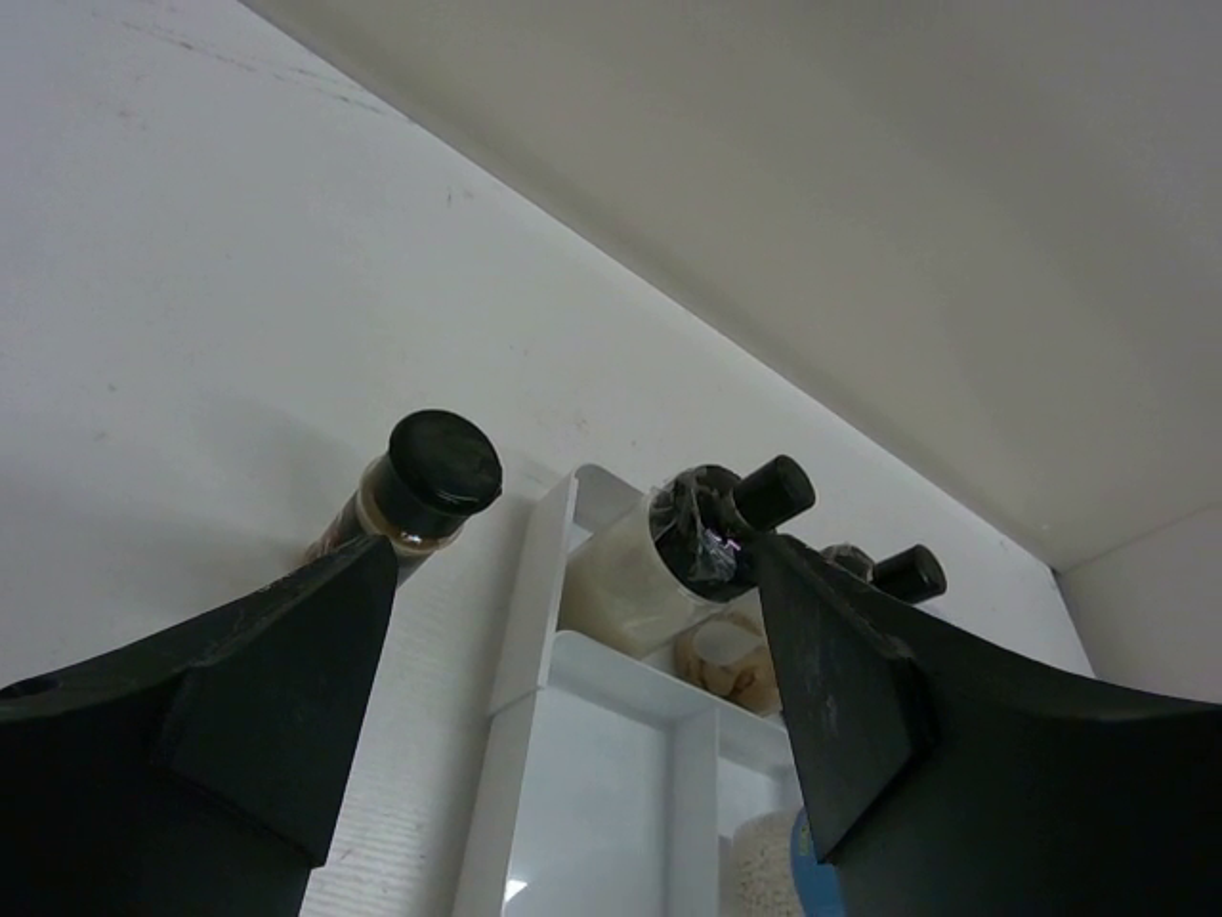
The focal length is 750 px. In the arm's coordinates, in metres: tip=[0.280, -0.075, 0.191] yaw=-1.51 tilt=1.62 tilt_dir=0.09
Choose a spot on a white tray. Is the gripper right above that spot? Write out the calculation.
White tray: at (621, 782)
Where the gripper would land: (268, 802)
Error right in the image ≈ 0.151 m
Error up in the image ≈ 0.038 m
Image right, in the arm's axes = (cos(yaw), sin(yaw)) = (cos(-1.51), sin(-1.51)) = (0.061, -0.998)
Image up, in the arm's axes = (-sin(yaw), cos(yaw)) = (0.998, 0.061)
Move = error right · image right + error up · image up = 0.151 · (0.061, -0.998) + 0.038 · (0.998, 0.061) = (0.047, -0.148) m
Goal = tip + move = (0.280, -0.075) + (0.047, -0.148) = (0.327, -0.223) m
Distance to move = √(0.047² + (-0.148)²) = 0.155 m
Lined up (within 0.02 m)? 0.155 ≥ 0.02, so no
